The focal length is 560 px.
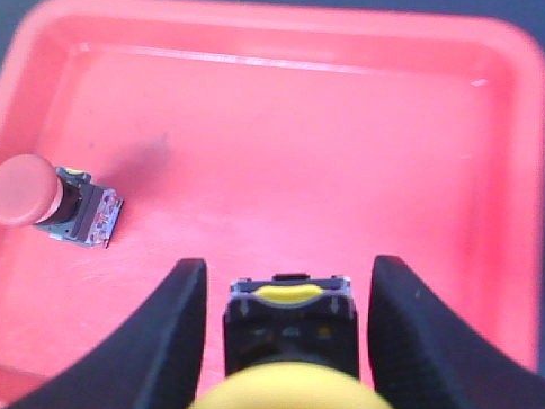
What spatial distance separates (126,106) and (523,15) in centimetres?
26.2

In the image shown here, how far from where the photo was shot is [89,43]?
39.0 cm

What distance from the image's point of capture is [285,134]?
0.346 metres

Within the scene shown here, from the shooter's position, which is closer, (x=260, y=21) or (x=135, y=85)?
(x=260, y=21)

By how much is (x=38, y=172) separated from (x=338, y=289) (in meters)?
0.220

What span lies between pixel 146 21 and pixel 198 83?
0.051 meters

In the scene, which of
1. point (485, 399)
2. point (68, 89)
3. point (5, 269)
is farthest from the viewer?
point (68, 89)

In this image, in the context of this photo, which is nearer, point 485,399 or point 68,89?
point 485,399

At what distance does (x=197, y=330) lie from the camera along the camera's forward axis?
0.359ft

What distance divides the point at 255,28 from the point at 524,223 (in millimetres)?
190

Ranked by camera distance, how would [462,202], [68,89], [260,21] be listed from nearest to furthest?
[462,202]
[260,21]
[68,89]

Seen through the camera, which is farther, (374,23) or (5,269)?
(5,269)

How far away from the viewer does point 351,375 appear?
0.105m

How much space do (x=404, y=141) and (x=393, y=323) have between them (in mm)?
242

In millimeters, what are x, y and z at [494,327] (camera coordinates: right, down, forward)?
(107, 59, 272)

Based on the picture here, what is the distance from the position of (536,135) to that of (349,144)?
0.103 metres

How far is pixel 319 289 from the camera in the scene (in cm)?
11.1

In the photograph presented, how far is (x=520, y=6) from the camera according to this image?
1.104 ft

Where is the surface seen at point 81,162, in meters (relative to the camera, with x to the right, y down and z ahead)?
(-0.125, -0.028, 0.371)

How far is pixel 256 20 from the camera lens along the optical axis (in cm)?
33.8

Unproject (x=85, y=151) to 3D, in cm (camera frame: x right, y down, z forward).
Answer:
(-12.4, -3.5, 37.2)

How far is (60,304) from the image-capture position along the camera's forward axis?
0.347 metres

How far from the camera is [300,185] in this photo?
0.335m
